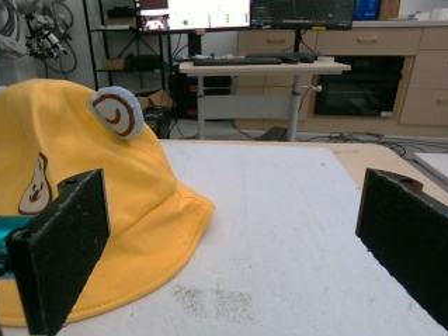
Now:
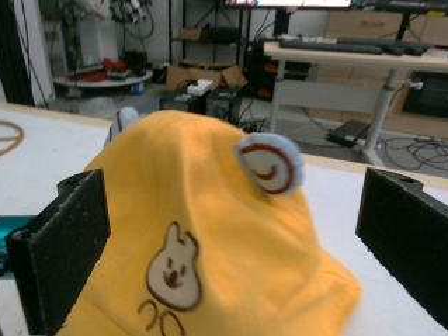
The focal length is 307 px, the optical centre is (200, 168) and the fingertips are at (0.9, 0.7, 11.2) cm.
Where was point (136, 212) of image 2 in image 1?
[13, 164]
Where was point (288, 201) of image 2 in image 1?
[143, 143]
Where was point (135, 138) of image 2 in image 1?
[0, 99]
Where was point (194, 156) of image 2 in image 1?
[44, 102]
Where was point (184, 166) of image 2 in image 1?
[33, 108]
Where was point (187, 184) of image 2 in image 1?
[37, 123]
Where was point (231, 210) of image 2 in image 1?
[88, 148]
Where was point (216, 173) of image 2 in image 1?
[75, 122]
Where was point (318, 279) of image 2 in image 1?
[174, 200]
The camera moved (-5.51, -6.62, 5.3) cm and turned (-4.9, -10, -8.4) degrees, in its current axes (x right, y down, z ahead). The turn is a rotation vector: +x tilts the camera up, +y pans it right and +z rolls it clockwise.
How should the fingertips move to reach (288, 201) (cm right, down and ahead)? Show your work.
Same point in image 1: (143, 143)
Lens distortion: small
With the camera's turn undone = (143, 143) rotated by (4.9, 10, 8.4) degrees = (203, 113)
Parallax in y = 113 - 201 = -88 px
Pixels from centre = 113 - 168 = -55 px
Depth = (focal length · move down - pixels from centre · move ahead) / parallax = (307 · (-6.62) - (-55) · 5.3) / (-88) = (-2032.34 - (-291.5)) / (-88) = -1740.84 / (-88) = 19.8 cm
Right of the camera = (x - centre x) · depth / focal length = (288 - 200) · 19.8 / 307 = 5.7 cm
Down from the camera = (y - centre y) · depth / focal length = (201 - 168) · 19.8 / 307 = 2.1 cm
Offset = (right, down, depth) - fingertips = (5.7, 2.1, 19.8) - (0.9, 0.7, 11.2) = (4.8, 1.4, 8.6) cm
Between the fingers? no
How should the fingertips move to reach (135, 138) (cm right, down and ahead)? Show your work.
Same point in image 1: (0, 99)
Lens distortion: small
With the camera's turn undone = (0, 99) rotated by (4.9, 10, 8.4) degrees = (78, 55)
Parallax in y = 55 - 138 = -83 px
Pixels from centre = 55 - 168 = -113 px
Depth = (focal length · move down - pixels from centre · move ahead) / parallax = (307 · (-6.62) - (-113) · 5.3) / (-83) = (-2032.34 - (-598.9)) / (-83) = -1433.44 / (-83) = 17.3 cm
Right of the camera = (x - centre x) · depth / focal length = (135 - 200) · 17.3 / 307 = -3.7 cm
Down from the camera = (y - centre y) · depth / focal length = (138 - 168) · 17.3 / 307 = -1.7 cm
Offset = (right, down, depth) - fingertips = (-3.7, -1.7, 17.3) - (0.9, 0.7, 11.2) = (-4.6, -2.4, 6.1) cm
Between the fingers? no
